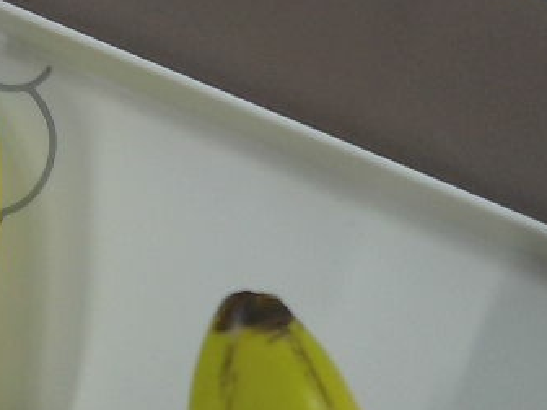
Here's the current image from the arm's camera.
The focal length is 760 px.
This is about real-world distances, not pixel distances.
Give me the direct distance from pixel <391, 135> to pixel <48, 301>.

about 11.2 cm

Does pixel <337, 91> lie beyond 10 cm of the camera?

yes

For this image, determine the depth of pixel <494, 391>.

about 21.0 cm

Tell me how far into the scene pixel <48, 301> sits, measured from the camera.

about 22.2 cm

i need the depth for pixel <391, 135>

about 22.2 cm

